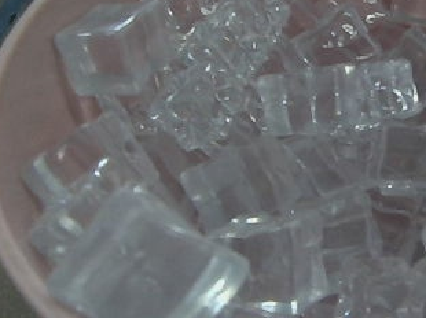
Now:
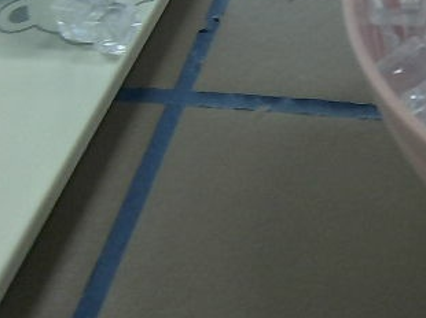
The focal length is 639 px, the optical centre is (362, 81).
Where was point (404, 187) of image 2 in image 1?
hidden
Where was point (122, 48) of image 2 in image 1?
out of view
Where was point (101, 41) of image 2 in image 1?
out of view
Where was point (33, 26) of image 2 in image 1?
out of view
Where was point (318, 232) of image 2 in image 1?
out of view
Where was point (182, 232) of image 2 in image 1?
out of view
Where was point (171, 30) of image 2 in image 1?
out of view
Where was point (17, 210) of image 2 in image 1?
out of view
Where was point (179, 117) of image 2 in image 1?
out of view
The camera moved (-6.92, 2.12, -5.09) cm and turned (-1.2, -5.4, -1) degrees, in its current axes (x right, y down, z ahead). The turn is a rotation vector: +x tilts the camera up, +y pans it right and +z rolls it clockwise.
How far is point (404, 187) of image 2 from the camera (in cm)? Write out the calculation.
In image 1: hidden, so can't triangulate
Depth ≈ 27.6 cm
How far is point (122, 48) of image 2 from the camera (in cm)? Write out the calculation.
In image 1: out of view, so can't triangulate
Depth ≈ 34.4 cm
